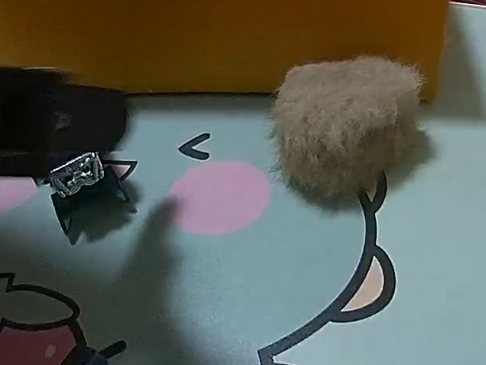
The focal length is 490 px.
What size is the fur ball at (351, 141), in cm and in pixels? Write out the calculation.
True size ≈ 4.4 cm
Edges: (341, 61), (358, 190)
Apparent size = √((358 − 341)² + (190 − 61)²) = 130 px
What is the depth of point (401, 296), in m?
0.13
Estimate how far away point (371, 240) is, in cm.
14.3
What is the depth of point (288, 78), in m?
0.16
